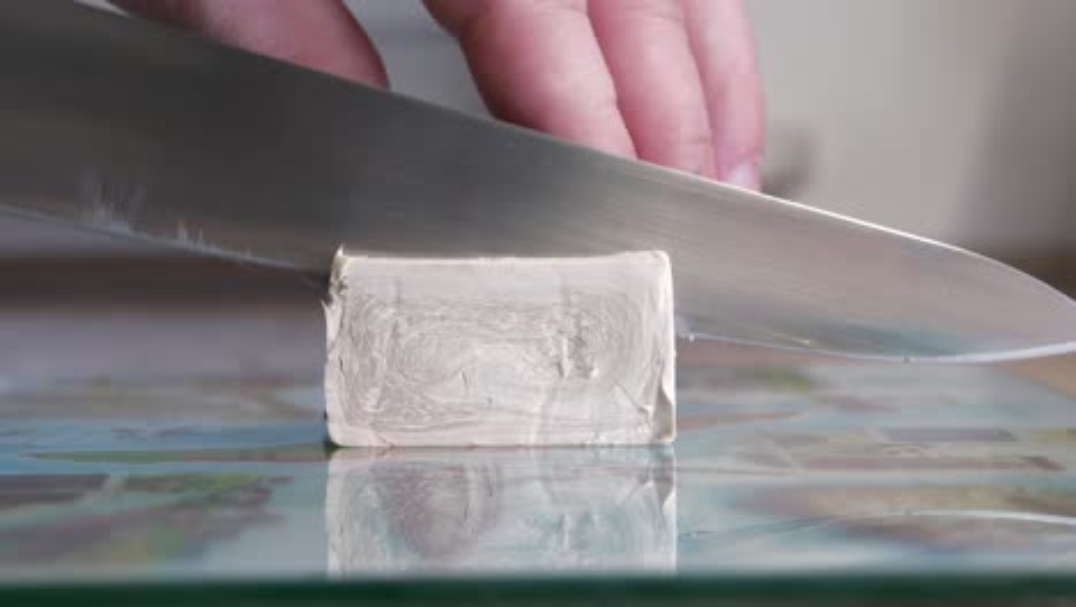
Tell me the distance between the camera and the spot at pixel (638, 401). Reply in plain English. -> About 29.4 centimeters.
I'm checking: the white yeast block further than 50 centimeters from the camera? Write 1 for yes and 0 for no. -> 0
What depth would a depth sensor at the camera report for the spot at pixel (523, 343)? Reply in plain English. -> Its depth is about 29.3 centimeters.
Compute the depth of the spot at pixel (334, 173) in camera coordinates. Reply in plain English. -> Maybe 30.8 centimeters.
